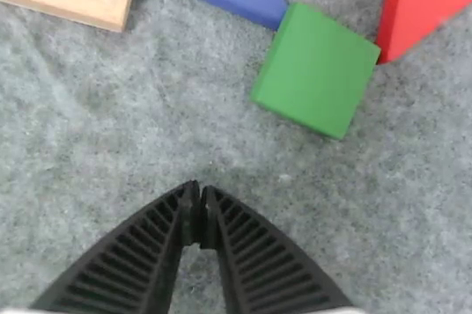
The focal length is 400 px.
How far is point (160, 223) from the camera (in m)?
0.110
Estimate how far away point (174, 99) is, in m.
0.135
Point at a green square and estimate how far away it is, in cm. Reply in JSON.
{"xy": [315, 74], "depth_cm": 12.9}
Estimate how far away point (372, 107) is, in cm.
14.9
